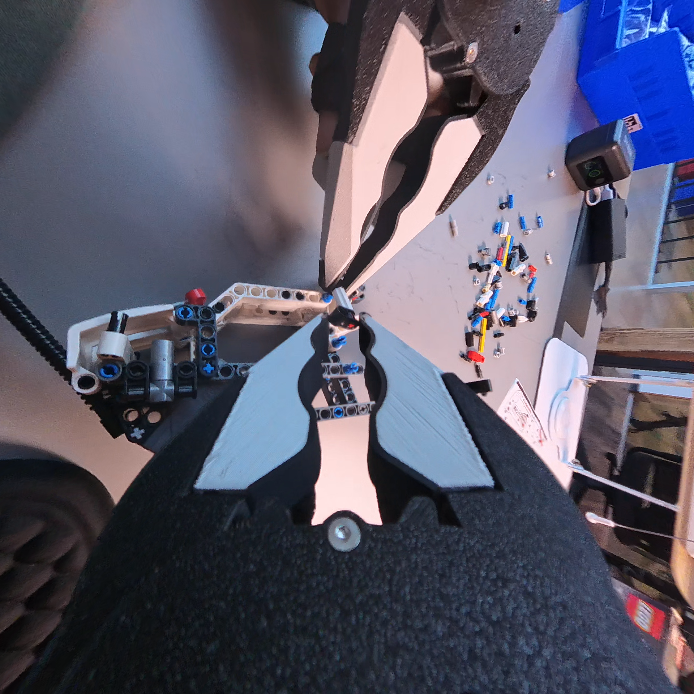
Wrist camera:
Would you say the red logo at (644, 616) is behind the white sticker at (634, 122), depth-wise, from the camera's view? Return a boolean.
false
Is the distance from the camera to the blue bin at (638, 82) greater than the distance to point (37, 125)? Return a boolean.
true
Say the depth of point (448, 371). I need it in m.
0.310 m
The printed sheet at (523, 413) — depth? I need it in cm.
39.5 cm
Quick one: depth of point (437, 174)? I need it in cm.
14.3 cm
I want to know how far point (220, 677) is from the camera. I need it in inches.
1.5 in
